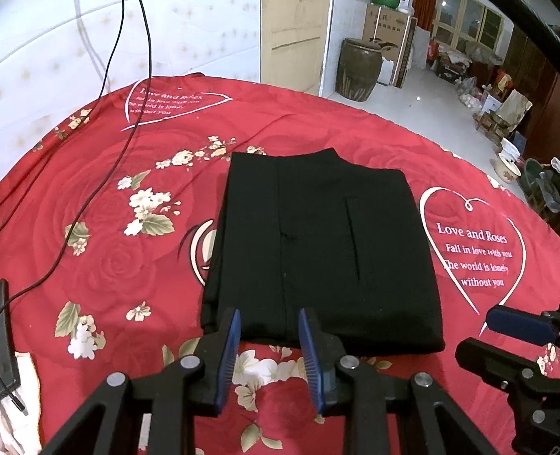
Kindly provide the distance between the red bedcover near (108,254) and the spot at pixel (370,208). No need to be exact. 28 centimeters
distance from camera to the red bedcover near (108,254)? No need to be exact. 22 centimeters
Can you tell me whether the spot at pixel (278,221) or the spot at pixel (184,443) is closer to the camera? the spot at pixel (184,443)
Do you think the spot at pixel (370,208) or the spot at pixel (384,54) is closer to the camera? the spot at pixel (370,208)
Determine the additional camera distance of the spot at pixel (326,124) over the spot at pixel (284,268). No need to be exact. 17 centimeters
Is the spot at pixel (179,198) in excess of 65 centimeters from the lens? Write 1 for yes and 0 for no. 0
